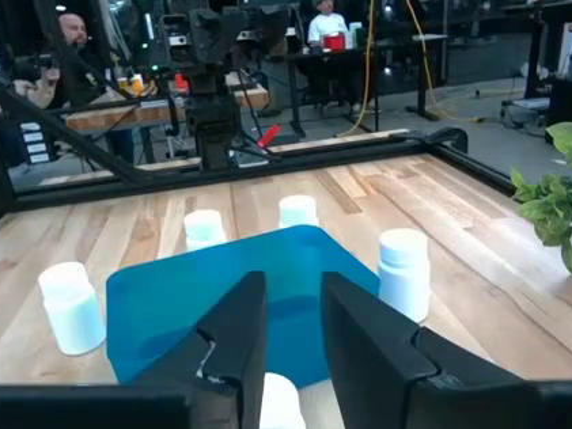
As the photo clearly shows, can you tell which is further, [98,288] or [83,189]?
[83,189]

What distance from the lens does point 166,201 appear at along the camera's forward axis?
691mm

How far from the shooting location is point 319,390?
1.017 feet

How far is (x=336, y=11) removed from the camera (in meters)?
4.068

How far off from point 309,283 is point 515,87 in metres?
5.268

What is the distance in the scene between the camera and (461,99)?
4749mm

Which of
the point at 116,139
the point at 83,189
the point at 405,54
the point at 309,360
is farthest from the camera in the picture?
the point at 405,54

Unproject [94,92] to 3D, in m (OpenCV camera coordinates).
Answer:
(-0.901, -0.571, 2.027)

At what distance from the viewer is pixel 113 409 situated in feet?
0.107

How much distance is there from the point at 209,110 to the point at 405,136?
37.0 cm

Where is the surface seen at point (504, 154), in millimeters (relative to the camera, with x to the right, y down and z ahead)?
(1545, -428, 3229)

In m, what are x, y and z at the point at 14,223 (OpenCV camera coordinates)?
(-0.424, 0.014, 0.662)

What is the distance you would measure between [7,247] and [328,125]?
11.507ft

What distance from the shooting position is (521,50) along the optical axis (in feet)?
14.953

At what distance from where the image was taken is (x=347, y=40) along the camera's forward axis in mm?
3964

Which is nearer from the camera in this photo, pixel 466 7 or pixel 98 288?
pixel 98 288

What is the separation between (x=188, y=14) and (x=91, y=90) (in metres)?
1.762

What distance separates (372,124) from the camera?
3.872m

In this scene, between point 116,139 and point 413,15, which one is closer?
point 116,139

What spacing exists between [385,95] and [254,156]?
410.9 centimetres

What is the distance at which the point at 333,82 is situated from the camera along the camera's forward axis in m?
4.270

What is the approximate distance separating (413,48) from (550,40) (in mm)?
1152

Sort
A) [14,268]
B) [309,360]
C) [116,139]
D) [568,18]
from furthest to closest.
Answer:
[568,18] → [116,139] → [14,268] → [309,360]
